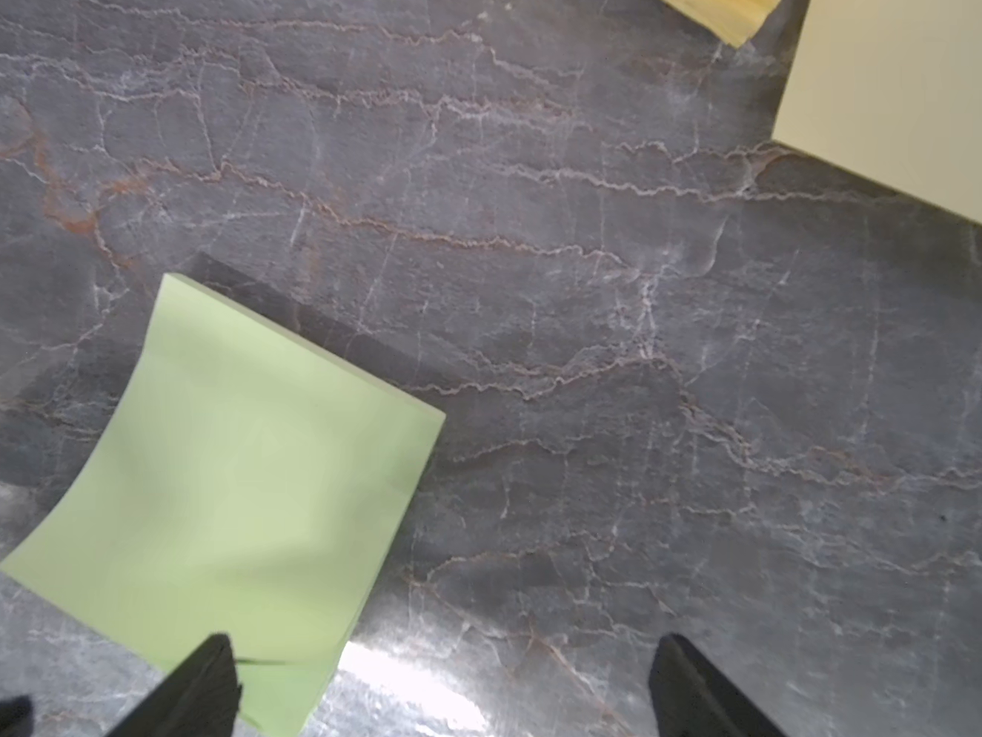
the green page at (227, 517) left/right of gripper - Left
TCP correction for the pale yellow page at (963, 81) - 124mm right and 94mm up
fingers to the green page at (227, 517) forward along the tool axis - 41mm
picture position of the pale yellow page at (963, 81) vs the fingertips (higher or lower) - Higher
